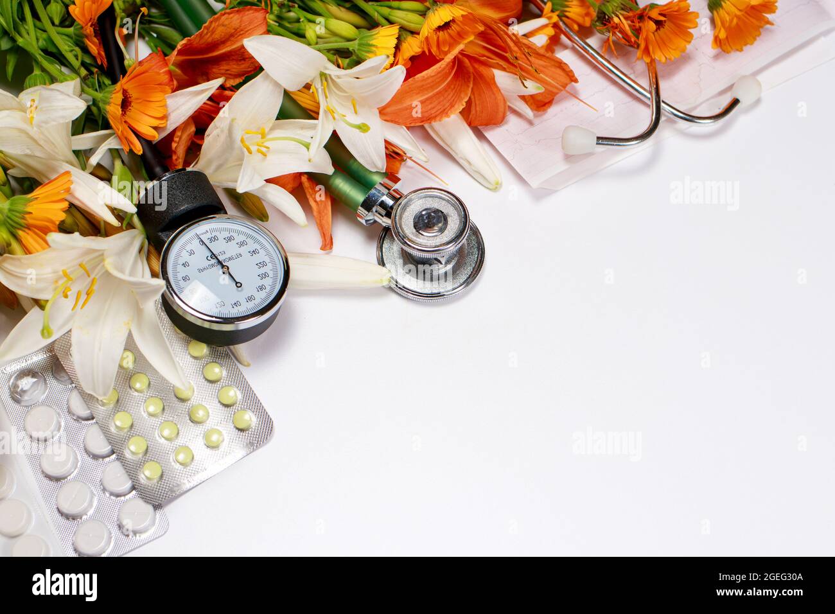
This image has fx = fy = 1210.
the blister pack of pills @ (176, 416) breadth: 7.1 centimeters
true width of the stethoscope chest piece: 4.7 centimeters
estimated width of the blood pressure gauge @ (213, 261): 5.0 centimeters
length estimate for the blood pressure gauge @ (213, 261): 7.6 centimeters
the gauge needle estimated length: 2.7 centimeters
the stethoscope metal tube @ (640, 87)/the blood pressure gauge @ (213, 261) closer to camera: the blood pressure gauge
